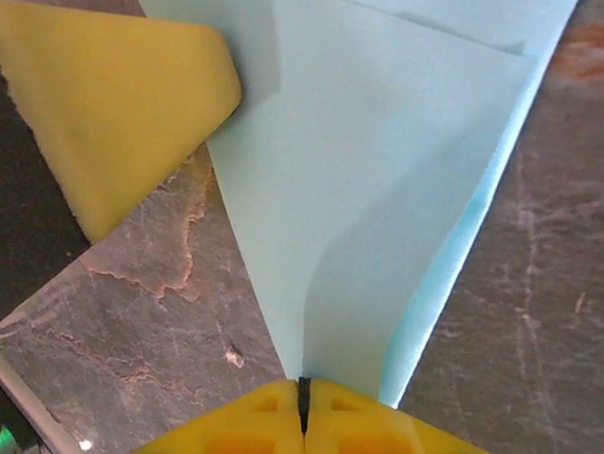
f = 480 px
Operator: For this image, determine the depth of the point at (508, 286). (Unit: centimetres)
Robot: 6.8 centimetres.
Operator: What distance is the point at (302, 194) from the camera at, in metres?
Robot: 0.087 metres.
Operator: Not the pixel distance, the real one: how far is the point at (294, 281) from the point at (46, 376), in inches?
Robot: 7.5 inches.
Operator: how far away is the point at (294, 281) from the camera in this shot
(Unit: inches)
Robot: 3.7 inches.
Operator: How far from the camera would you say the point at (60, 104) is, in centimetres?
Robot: 6.6 centimetres.
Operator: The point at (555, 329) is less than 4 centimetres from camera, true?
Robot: No.
